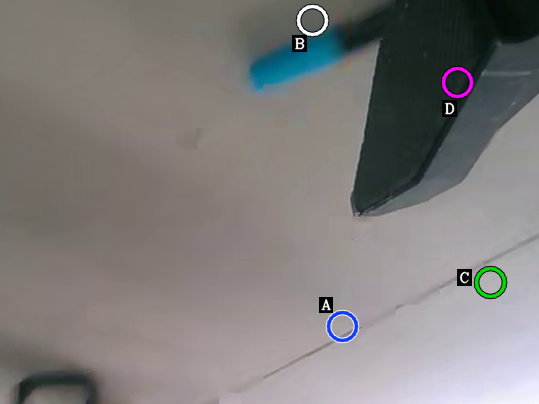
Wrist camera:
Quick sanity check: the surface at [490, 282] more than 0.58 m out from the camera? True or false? False.
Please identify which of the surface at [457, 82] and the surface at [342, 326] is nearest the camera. The surface at [457, 82].
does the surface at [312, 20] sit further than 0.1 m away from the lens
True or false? True.
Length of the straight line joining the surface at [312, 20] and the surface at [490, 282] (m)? 0.189 m.
